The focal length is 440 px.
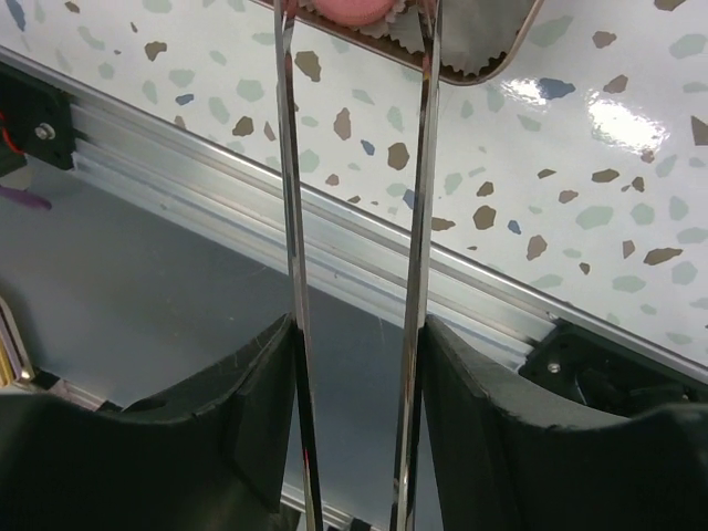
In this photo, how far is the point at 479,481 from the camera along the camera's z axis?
0.078 metres

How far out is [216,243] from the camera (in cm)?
37.8

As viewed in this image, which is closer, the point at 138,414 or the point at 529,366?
the point at 138,414

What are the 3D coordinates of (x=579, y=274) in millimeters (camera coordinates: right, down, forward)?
(149, 2, 298)

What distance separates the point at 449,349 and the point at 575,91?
0.190 metres

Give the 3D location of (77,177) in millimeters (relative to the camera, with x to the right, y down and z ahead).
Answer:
(-251, -83, 379)

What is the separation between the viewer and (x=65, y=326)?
0.551m

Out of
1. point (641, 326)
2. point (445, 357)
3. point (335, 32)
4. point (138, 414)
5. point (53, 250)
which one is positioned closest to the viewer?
point (138, 414)

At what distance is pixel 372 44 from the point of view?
20.2 cm

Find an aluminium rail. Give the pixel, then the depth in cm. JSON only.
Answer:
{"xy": [366, 238], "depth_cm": 33.1}

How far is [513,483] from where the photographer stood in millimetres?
62

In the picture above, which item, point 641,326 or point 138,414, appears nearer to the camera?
point 138,414

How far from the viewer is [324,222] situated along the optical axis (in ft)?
1.091

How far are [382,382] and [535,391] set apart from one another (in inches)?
13.89

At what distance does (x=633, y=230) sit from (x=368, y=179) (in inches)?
6.72

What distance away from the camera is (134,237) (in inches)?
15.95

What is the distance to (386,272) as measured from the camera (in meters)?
0.345

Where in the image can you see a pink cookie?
(354, 8)

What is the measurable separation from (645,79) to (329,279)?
24.8 cm
